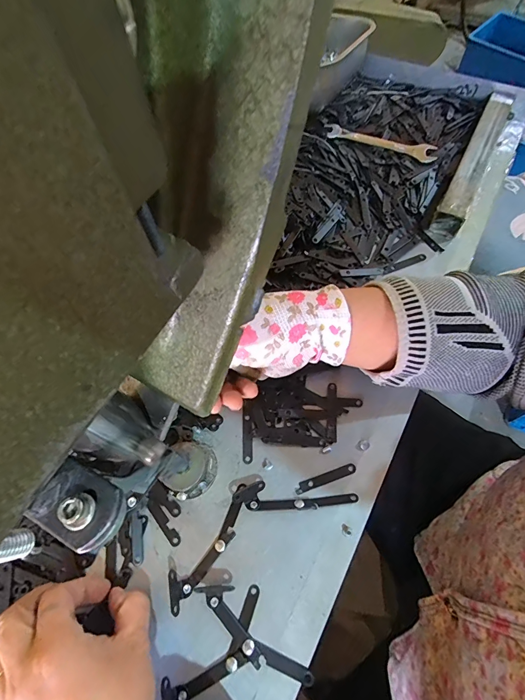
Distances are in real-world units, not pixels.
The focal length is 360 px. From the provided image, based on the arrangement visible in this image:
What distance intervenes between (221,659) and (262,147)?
318 mm

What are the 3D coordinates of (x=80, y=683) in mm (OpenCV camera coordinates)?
(-100, 183, 196)

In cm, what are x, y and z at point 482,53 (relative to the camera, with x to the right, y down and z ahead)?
(108.3, -146.0, 175.7)

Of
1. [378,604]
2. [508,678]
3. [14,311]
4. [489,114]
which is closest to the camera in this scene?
[14,311]

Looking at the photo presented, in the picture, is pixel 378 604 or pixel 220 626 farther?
pixel 378 604

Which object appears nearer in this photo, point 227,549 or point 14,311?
point 14,311

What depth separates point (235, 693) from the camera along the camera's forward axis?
24.6cm

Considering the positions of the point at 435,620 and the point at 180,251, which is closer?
the point at 180,251

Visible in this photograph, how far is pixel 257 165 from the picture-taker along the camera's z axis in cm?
10.9

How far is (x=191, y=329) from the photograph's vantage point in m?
0.145

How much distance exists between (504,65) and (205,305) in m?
2.377

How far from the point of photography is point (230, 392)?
0.913 feet

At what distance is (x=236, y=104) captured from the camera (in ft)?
0.342

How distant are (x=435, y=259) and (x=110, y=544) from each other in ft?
1.385

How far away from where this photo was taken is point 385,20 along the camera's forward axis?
4.367 feet

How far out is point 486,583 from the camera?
0.252m

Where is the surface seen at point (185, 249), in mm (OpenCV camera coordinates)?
(-21, -28, 99)

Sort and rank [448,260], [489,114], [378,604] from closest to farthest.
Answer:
1. [448,260]
2. [489,114]
3. [378,604]

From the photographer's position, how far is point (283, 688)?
9.65 inches

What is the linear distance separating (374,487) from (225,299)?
9.40 inches

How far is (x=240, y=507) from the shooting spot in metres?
0.292

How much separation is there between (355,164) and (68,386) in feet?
1.550

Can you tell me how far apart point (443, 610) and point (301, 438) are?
0.175 m
